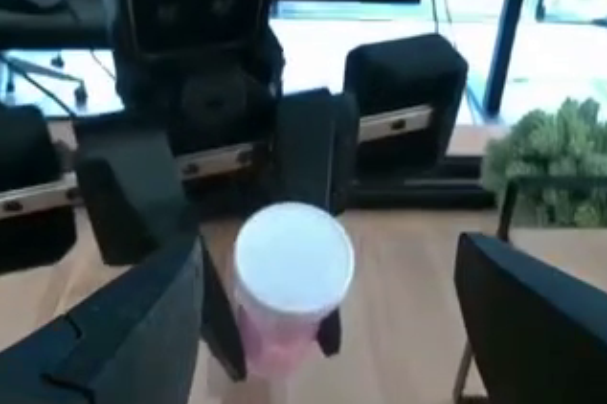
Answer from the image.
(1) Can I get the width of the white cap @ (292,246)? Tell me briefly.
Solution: Width-wise, the white cap @ (292,246) comes in at 2.9 cm.
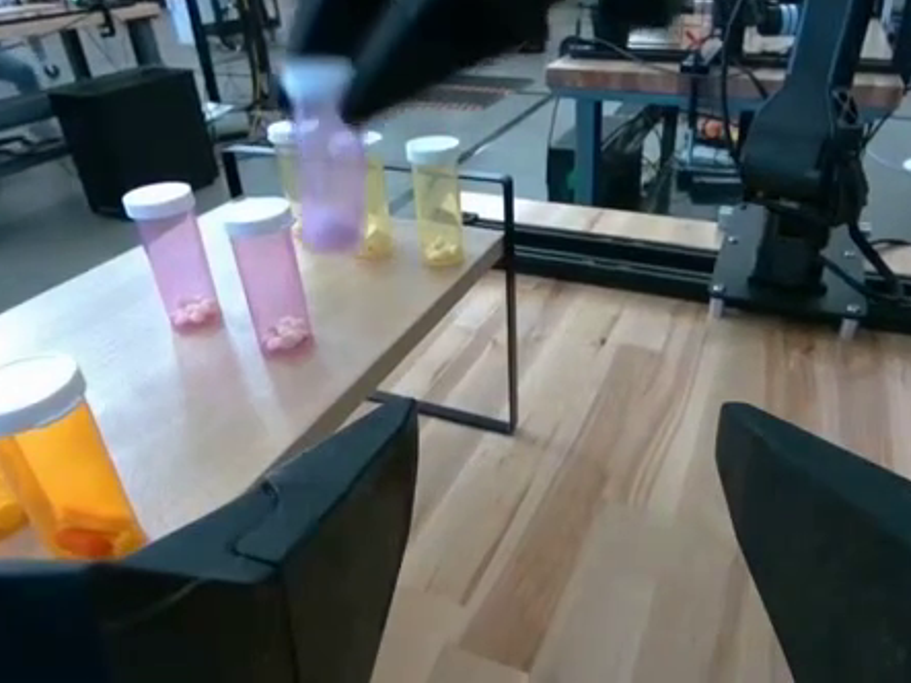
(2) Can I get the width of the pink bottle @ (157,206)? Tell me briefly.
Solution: Width-wise, the pink bottle @ (157,206) comes in at 2.2 cm.
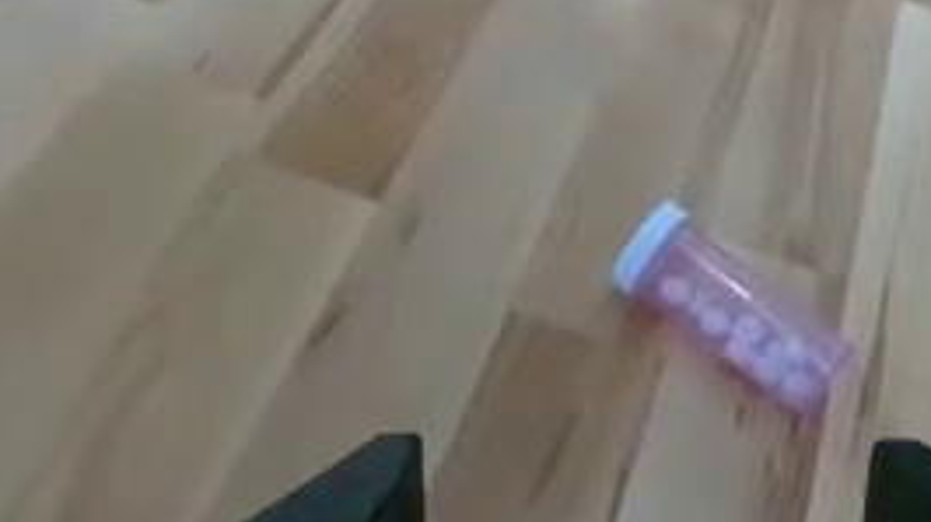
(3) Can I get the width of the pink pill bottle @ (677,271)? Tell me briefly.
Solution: Width-wise, the pink pill bottle @ (677,271) comes in at 2.3 cm.
